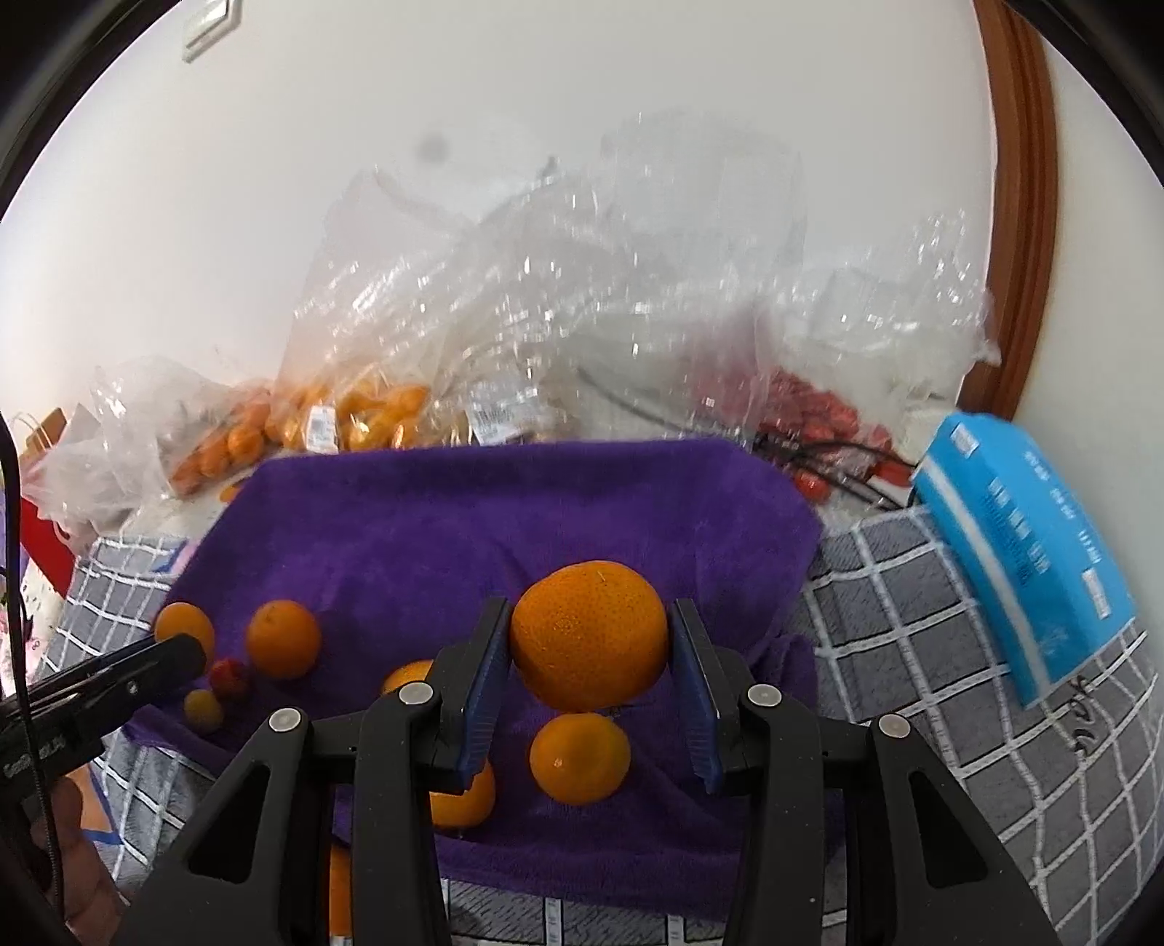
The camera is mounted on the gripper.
What horizontal direction, left or right, takes the larger orange at 588,632 to the purple towel at 393,546 in this picture?
left
In camera depth, does carrying the purple towel at 393,546 to the larger orange at 588,632 take it farther from the lens or closer to the lens?
closer
Is the larger orange at 588,632 narrow enough to fit between fingers that open to 1.6 cm?
no
